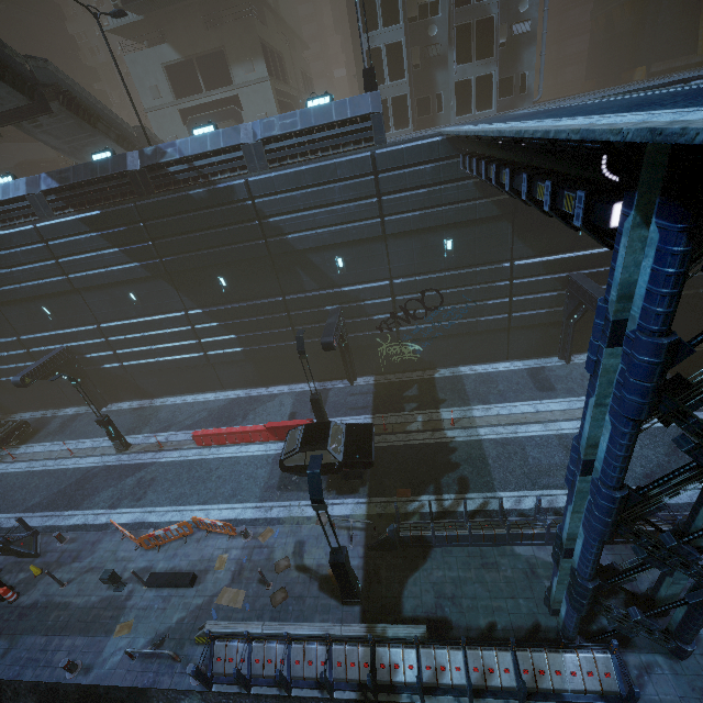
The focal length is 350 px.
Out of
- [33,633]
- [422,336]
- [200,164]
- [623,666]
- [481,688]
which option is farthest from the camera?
[422,336]

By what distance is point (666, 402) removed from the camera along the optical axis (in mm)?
4914

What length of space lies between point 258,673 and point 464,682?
5617mm

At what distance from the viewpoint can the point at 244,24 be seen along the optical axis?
2839cm

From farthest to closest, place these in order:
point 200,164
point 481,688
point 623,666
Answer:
point 200,164
point 481,688
point 623,666

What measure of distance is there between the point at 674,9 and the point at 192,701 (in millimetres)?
53239

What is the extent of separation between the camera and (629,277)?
484 cm

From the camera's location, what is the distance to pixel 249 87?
3055cm

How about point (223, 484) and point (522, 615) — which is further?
point (223, 484)

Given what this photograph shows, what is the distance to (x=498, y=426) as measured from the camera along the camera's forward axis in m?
16.4

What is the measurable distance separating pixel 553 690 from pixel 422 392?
12.5m

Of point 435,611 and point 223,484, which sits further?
point 223,484

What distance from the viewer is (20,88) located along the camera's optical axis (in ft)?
57.7

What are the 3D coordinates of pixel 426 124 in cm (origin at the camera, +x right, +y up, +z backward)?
(591, 1782, -2761)

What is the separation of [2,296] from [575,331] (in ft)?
107

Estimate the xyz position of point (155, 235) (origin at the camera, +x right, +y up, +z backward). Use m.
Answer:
(-10.13, 5.99, -18.16)

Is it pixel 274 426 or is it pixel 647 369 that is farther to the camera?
pixel 274 426

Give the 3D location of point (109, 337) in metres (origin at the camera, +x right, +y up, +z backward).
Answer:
(-15.16, 0.86, -22.00)

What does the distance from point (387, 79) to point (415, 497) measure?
90.6ft

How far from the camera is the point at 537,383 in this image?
60.1 feet

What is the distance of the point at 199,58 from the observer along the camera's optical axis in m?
30.0

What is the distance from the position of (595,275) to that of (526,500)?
11552 mm

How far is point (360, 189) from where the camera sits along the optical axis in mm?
16141
